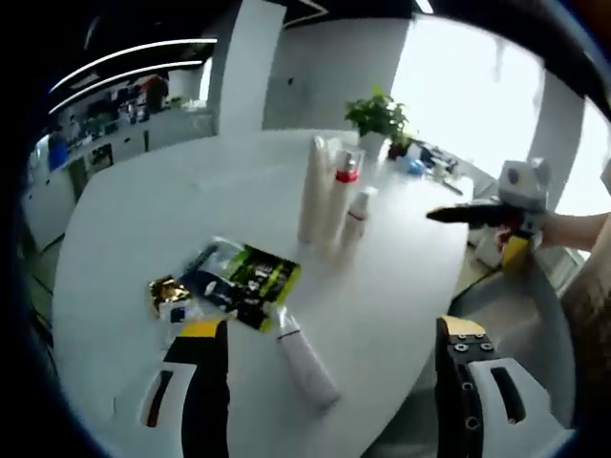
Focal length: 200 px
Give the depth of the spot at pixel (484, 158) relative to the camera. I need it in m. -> ~1.566 m
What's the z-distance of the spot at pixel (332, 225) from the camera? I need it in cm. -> ~31.5 cm
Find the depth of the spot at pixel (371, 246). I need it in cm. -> ~36.8 cm
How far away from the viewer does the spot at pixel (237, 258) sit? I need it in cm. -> ~28.0 cm
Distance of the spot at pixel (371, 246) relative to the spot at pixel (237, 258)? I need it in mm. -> ~234 mm
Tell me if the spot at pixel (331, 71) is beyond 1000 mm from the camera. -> Yes
